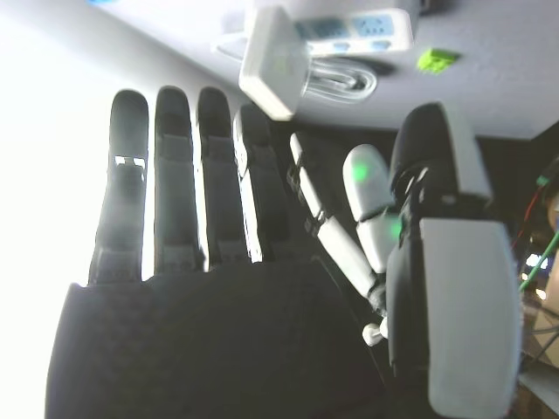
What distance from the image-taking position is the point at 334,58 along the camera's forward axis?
14.38 inches

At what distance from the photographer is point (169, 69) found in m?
0.49

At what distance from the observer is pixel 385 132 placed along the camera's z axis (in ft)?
2.38

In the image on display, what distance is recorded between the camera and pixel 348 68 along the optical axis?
0.37 metres

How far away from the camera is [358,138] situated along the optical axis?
75.4cm

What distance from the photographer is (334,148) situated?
77.4 cm

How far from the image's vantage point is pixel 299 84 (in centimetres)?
28.2
